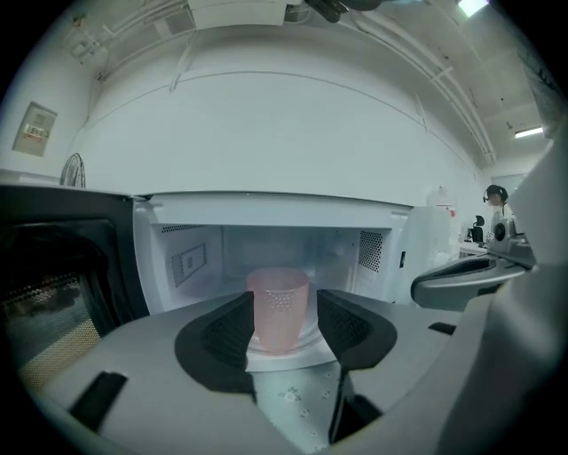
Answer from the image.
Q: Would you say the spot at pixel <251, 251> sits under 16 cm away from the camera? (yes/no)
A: No
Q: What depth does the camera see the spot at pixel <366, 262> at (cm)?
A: 18.4 cm, roughly.
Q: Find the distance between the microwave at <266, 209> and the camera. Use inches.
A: Somewhere near 4.6 in.
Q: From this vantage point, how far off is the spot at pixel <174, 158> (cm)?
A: The depth is 10.1 cm.
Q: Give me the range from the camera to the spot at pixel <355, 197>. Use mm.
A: Looks like 126 mm.
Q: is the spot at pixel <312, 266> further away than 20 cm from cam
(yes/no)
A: Yes
